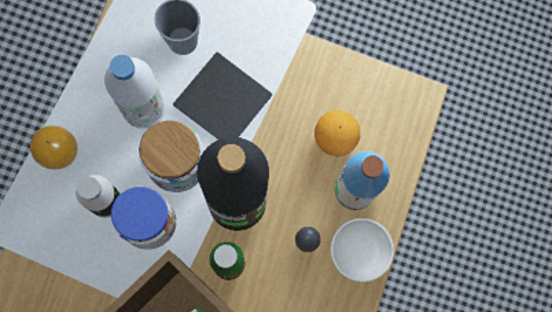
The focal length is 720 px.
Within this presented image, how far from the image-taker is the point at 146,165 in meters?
1.026

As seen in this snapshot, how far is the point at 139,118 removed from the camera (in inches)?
42.86

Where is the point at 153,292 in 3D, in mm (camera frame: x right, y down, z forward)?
(-175, 195, 1038)

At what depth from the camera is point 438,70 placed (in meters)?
1.947

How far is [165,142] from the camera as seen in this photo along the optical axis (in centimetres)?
103.4

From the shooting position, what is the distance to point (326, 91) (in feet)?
3.829

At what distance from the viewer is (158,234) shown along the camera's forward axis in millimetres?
1020

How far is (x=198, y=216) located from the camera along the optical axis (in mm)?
1114

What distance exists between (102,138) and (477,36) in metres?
1.210

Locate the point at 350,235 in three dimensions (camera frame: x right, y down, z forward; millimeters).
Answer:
(116, 124, 1110)

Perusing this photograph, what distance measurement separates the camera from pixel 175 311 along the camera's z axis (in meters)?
1.078

